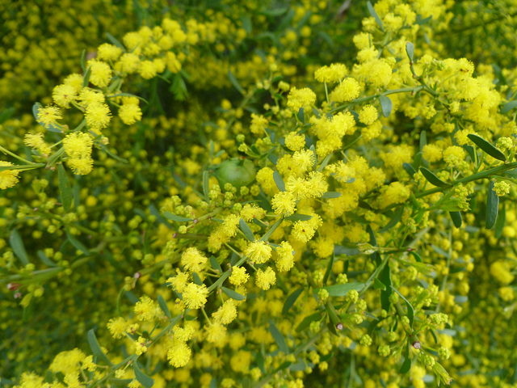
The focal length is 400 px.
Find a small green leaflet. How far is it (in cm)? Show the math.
Location: (492, 207)
Edges: (491, 228), (492, 180)
Size in the image = sqrt((492 - 491)^2 + (228 - 180)^2) = 48 px
Physical size: about 1.8 cm
Depth = focal length * physical size / size in the image = 400 * 1.8 / 48 = 15.0 cm
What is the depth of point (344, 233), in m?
0.191
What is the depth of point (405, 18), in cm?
20.4
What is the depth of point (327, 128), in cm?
16.2
